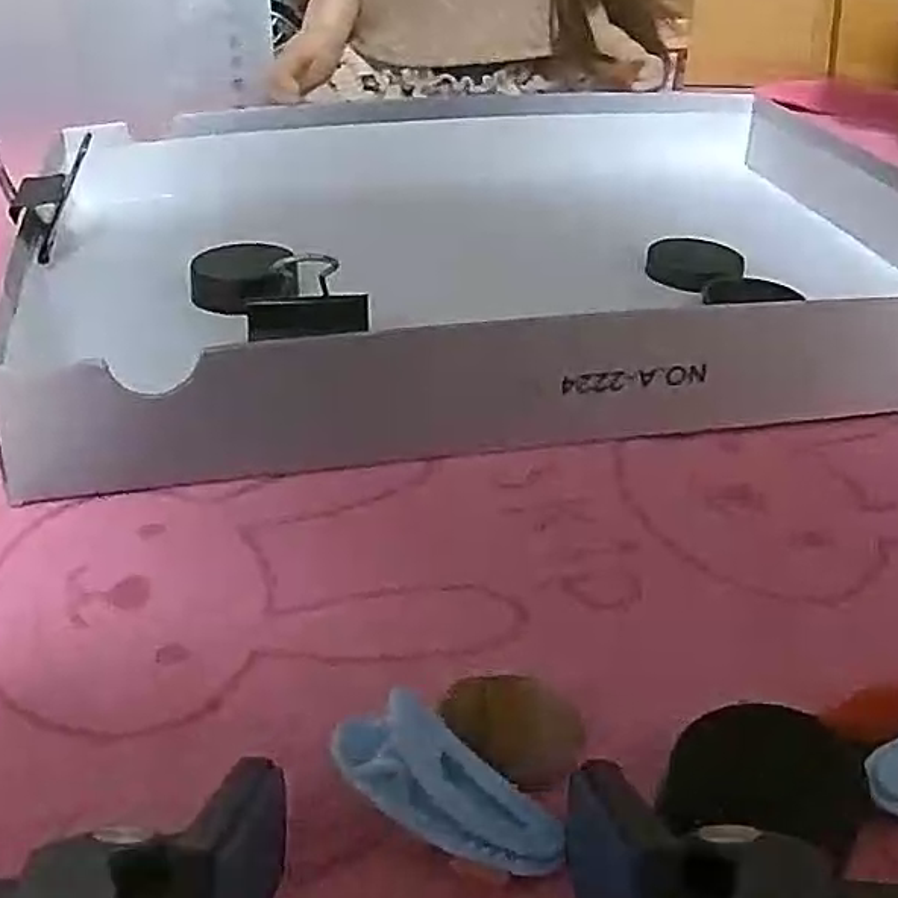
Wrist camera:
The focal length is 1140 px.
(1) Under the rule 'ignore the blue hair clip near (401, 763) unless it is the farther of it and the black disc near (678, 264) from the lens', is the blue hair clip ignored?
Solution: Yes.
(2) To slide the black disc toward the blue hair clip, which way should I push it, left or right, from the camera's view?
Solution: Left.
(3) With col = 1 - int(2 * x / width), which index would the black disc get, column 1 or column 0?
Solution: Column 0.
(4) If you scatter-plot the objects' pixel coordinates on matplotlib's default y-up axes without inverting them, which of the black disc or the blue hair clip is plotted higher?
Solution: The blue hair clip.
